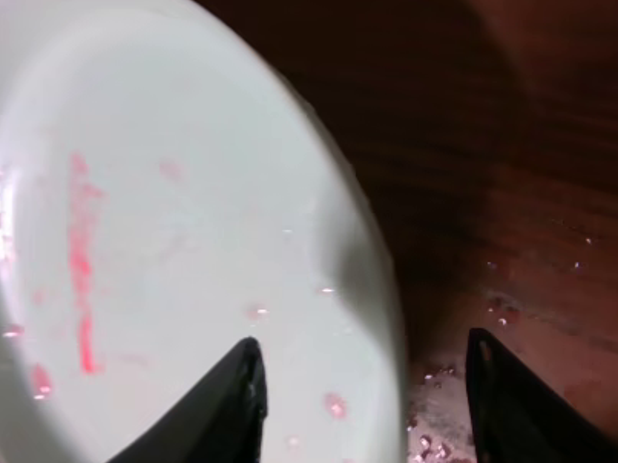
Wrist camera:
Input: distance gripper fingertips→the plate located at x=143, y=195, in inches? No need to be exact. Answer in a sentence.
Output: From the end effector fingertips to the plate located at x=143, y=195 it is 4 inches.
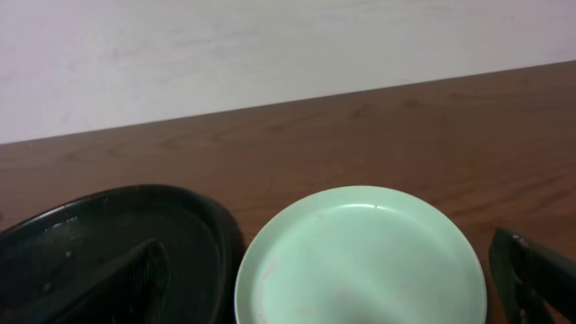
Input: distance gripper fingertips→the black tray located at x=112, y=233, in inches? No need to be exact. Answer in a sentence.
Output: From the end effector fingertips to the black tray located at x=112, y=233 it is 15 inches.
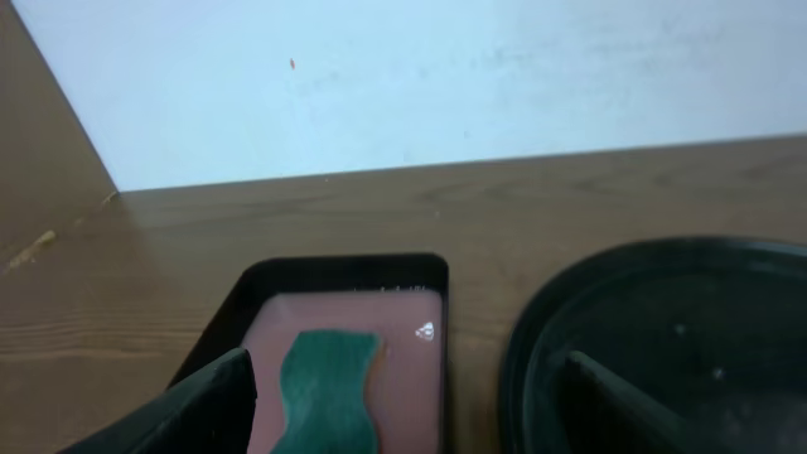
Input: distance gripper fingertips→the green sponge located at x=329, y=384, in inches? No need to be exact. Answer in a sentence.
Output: From the end effector fingertips to the green sponge located at x=329, y=384 it is 8 inches.
